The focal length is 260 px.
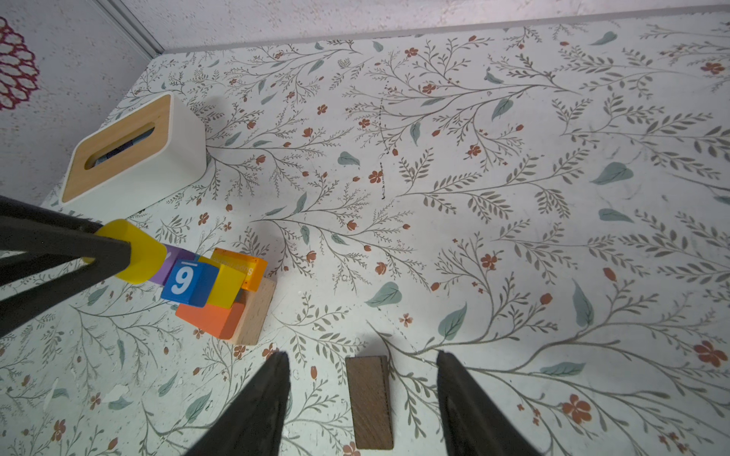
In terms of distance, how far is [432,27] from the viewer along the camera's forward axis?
1.290 ft

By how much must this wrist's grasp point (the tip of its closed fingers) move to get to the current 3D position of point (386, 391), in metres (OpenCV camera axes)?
(0.019, 0.072, 0.100)

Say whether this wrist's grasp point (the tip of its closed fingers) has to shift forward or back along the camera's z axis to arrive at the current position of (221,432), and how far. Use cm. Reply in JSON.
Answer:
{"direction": "back", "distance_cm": 3.5}

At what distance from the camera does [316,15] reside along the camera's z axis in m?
0.447

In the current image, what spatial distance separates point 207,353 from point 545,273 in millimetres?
326

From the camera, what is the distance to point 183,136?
35.1 centimetres

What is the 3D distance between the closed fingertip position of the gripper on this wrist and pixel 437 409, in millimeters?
142

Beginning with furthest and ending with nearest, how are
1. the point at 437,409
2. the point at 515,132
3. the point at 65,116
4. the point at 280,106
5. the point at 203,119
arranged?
the point at 65,116 → the point at 203,119 → the point at 280,106 → the point at 515,132 → the point at 437,409

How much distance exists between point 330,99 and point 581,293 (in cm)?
35.0

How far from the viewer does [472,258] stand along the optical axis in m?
0.229

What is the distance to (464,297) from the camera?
21.9 centimetres

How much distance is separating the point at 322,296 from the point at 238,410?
0.189 m

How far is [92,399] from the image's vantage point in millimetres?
276

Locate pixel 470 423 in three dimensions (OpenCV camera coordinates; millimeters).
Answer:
(28, 49, 66)

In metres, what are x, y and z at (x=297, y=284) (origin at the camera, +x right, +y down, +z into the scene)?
(-0.069, 0.062, 0.265)

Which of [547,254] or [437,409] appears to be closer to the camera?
[437,409]

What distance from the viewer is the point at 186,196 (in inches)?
14.39

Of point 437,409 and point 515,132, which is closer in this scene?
point 437,409

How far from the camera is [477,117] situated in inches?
11.29

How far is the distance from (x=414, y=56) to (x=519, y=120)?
170mm

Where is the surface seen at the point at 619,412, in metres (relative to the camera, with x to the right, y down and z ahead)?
(0.169, 0.118, 0.167)

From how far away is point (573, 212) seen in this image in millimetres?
222

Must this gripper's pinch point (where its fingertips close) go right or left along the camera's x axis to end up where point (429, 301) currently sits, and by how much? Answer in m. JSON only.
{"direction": "right", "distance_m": 0.059}

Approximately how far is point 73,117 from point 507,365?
2.802ft

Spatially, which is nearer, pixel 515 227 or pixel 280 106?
pixel 515 227

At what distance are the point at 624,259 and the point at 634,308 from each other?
1.39 inches

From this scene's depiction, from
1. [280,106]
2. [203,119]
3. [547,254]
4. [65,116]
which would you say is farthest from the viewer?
[65,116]
